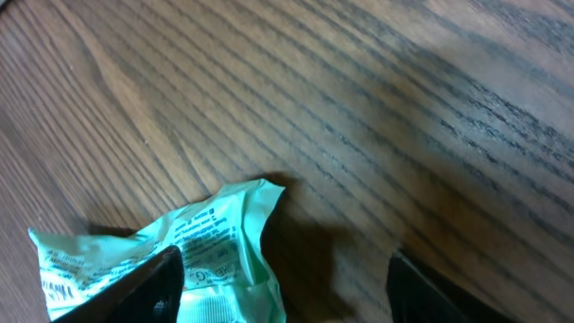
Give me the in-plane correction for aiming the gripper at the barcode. -> left 9.0cm and down 3.0cm
If the hand keeps moving straight where it points, how far until the fingertips are level with the barcode? -> 1.4cm
